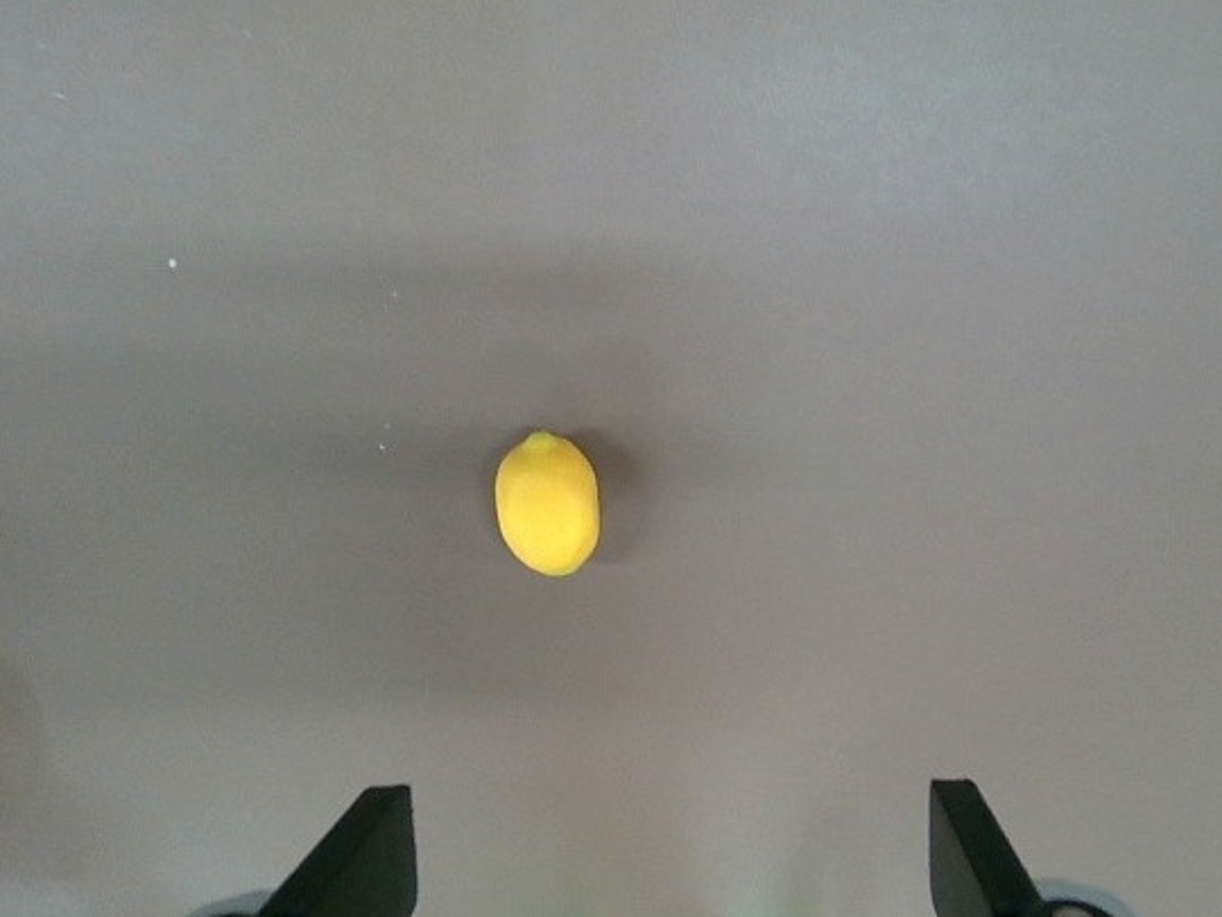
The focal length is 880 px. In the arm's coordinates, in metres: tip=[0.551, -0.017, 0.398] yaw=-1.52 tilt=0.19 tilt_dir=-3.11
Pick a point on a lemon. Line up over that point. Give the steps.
Lemon: pixel (546, 487)
Where the gripper would land: (708, 379)
Gap right in the image ≈ -0.096 m
Gap up in the image ≈ -0.054 m
Image right, in the arm's axes = (cos(yaw), sin(yaw)) = (cos(-1.52), sin(-1.52)) = (0.051, -0.999)
Image up, in the arm's axes = (-sin(yaw), cos(yaw)) = (0.999, 0.051)
Move = gap right · image right + gap up · image up = -0.096 · (0.051, -0.999) + (-0.054) · (0.999, 0.051) = (-0.059, 0.093) m
New position = tip + move = (0.551, -0.017) + (-0.059, 0.093) = (0.492, 0.076) m
Length of the move = √((-0.059)² + 0.093²) = 0.110 m
Lined up before the move (within 0.02 m)? 0.110 ≥ 0.02, so no
